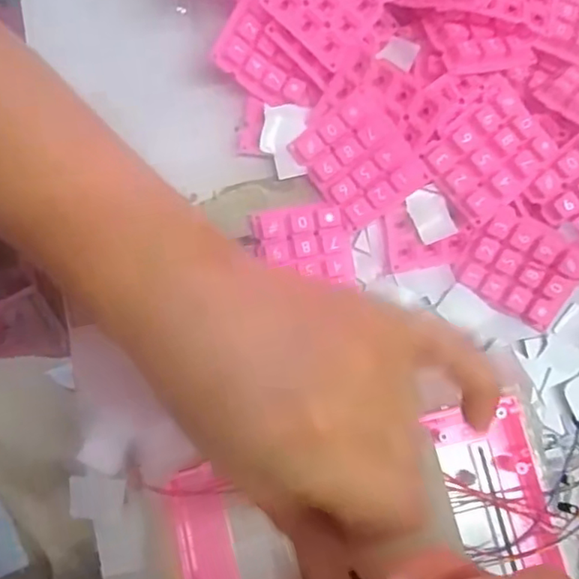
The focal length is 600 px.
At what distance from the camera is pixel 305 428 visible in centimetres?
16.3

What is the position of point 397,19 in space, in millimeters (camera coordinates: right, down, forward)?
(59, -146, 327)

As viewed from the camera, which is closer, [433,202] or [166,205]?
[166,205]

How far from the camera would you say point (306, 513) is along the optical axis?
7.87 inches

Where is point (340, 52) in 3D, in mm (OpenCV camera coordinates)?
(26, -123, 312)

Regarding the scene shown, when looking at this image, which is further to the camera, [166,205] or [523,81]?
[523,81]

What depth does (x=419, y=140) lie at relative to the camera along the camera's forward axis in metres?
0.304

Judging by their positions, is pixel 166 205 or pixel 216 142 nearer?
pixel 166 205

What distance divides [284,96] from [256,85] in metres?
0.017

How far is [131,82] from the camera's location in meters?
0.352

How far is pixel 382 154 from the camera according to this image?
11.89 inches

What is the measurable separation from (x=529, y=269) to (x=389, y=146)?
97 millimetres

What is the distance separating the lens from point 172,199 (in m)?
0.219

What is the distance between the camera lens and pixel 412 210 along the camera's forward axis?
0.313 metres

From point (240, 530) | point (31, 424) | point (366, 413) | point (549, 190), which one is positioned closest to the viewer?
point (366, 413)

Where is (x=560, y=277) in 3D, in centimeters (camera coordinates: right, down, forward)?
(14.0, -0.6, 30.8)

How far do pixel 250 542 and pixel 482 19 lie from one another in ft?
0.918

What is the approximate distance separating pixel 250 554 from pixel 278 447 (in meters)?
0.131

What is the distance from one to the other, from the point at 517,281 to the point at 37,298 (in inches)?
33.12

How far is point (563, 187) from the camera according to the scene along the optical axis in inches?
12.21

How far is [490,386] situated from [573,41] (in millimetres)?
217

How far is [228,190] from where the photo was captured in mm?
328

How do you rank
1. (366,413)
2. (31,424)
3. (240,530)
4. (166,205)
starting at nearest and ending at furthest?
(366,413), (166,205), (240,530), (31,424)
